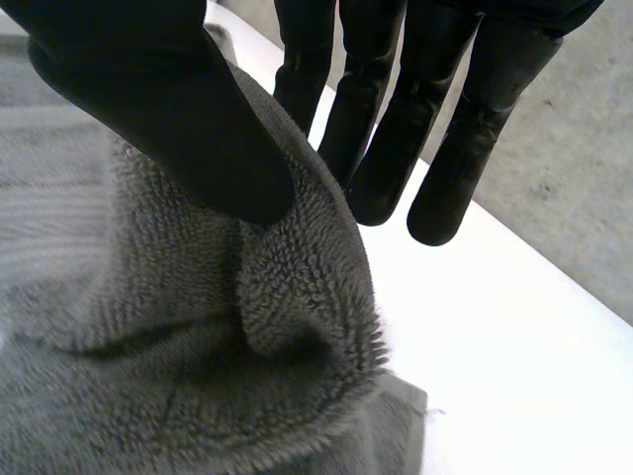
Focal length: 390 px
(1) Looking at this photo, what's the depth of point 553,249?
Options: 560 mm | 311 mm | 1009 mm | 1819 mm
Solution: 560 mm
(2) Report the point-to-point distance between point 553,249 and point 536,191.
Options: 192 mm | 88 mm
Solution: 88 mm
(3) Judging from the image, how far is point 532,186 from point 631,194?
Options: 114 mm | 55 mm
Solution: 114 mm
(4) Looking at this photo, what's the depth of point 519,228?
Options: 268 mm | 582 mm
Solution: 582 mm
